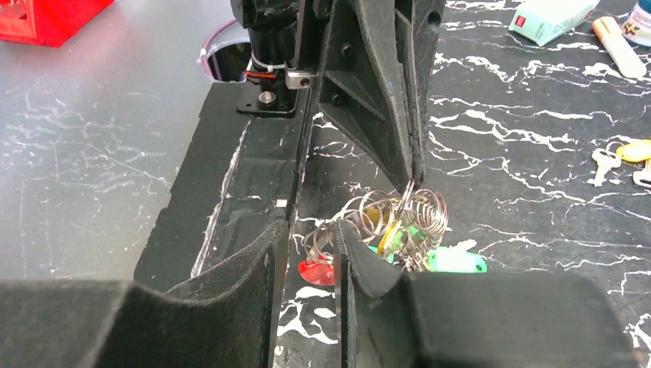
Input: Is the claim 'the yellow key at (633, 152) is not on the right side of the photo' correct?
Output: no
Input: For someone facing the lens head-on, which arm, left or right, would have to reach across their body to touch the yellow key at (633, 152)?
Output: right
